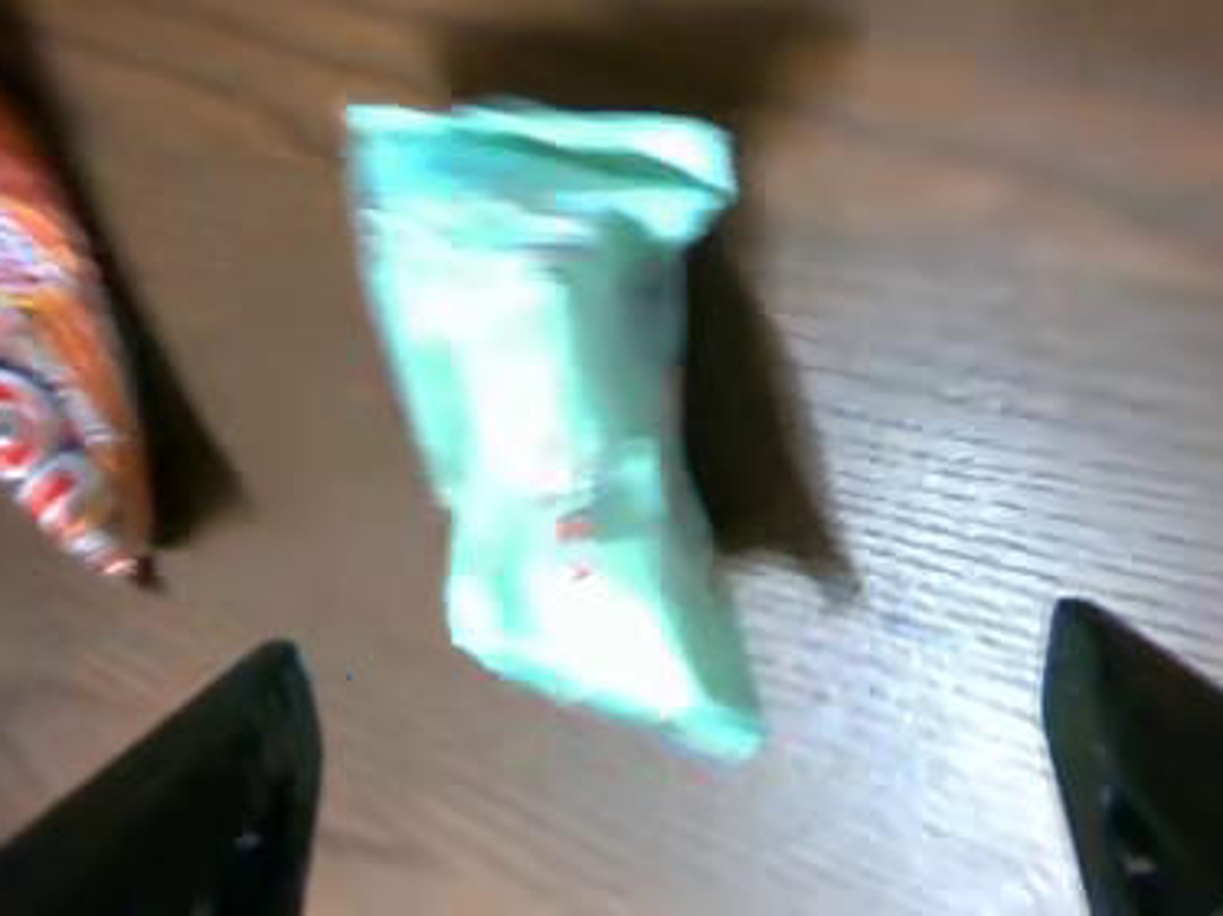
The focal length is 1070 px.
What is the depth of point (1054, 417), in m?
0.174
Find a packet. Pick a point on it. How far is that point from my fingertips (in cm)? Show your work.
Where the fingertips would meet: pixel (648, 712), depth ≈ 9.5 cm
Packet: pixel (534, 211), depth ≈ 16.9 cm
Ahead = object depth - fingertip depth = 16.9 - 9.5 = 7.4 cm
Right of the fingertips ≈ -1.8 cm
Down from the fingertips ≈ -5.3 cm
Straight-line distance = sqrt(ahead^2 + right^2 + down^2) = sqrt(7.4^2 + (-1.8)^2 + (-5.3)^2) = 9.3 cm
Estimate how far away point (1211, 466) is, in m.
0.164
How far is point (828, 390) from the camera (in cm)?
19.3
